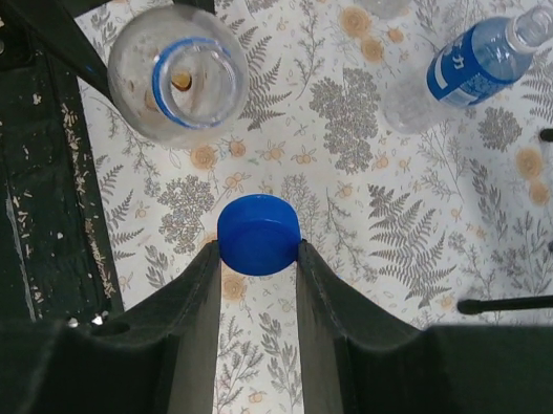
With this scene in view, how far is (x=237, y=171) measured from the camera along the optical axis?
1.516ft

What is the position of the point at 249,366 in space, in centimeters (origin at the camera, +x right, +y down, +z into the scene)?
(-2.9, 17.1, 44.4)

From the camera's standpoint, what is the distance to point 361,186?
48.9 centimetres

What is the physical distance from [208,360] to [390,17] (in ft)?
1.718

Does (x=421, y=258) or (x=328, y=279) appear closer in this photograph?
(x=328, y=279)

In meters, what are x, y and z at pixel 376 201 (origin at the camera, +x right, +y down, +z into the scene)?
(0.117, -0.006, 0.490)

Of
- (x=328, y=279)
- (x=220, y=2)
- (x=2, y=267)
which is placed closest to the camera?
(x=328, y=279)

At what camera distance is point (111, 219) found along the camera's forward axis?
431mm

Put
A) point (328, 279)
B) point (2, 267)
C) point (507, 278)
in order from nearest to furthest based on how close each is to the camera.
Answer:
point (328, 279) → point (2, 267) → point (507, 278)

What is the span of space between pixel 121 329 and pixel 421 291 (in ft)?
1.537

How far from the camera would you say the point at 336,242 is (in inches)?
18.73

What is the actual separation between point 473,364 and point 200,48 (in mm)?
124

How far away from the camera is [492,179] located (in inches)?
20.60

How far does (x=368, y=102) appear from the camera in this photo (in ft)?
1.644

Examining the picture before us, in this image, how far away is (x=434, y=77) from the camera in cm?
39.6

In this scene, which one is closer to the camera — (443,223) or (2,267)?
(2,267)

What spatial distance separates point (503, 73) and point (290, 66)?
0.230 m

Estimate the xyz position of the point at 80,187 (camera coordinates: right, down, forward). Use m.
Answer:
(-0.211, -0.022, 0.436)

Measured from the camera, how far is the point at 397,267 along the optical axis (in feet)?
1.598

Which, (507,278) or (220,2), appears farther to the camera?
(507,278)

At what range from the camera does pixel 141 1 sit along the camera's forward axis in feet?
1.507

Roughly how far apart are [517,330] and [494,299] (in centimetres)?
54.2

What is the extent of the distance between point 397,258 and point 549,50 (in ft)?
1.195
